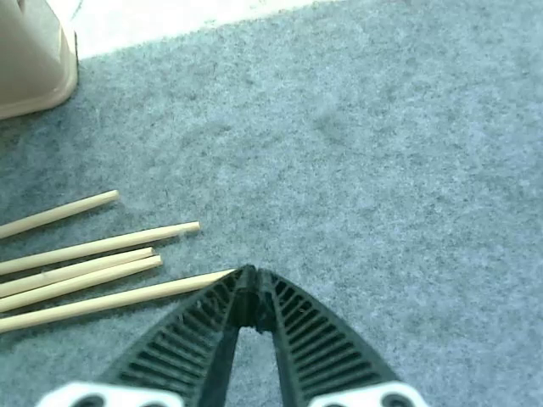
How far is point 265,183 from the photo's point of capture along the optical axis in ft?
0.61

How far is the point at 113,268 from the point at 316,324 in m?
0.11

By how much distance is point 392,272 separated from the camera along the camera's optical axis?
0.544 feet

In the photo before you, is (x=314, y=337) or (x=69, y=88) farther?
(x=69, y=88)

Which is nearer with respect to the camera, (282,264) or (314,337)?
(314,337)

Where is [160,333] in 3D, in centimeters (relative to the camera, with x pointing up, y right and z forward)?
(-3.0, -2.8, 9.0)

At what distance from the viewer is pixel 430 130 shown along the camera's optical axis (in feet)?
0.64

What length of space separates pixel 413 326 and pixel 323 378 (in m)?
0.09

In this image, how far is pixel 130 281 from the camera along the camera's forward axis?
0.553ft

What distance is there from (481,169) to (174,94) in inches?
6.44

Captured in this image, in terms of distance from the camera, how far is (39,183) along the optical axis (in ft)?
0.63

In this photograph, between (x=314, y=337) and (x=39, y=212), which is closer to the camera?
(x=314, y=337)

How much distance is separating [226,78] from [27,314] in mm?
149

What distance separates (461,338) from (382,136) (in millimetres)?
99

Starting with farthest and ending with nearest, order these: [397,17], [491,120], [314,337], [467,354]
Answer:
[397,17] > [491,120] > [467,354] > [314,337]

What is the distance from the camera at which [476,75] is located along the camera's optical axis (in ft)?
0.68

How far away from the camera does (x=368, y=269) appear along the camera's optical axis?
0.17 meters

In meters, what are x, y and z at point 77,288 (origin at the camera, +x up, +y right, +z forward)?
(-0.036, -0.087, 0.165)

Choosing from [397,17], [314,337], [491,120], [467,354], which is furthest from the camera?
[397,17]

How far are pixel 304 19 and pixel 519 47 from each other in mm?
124

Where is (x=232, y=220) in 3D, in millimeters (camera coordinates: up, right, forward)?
(-8, -23, 179)

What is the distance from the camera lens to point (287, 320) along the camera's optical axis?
3.92 inches

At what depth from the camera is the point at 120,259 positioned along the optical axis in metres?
0.17
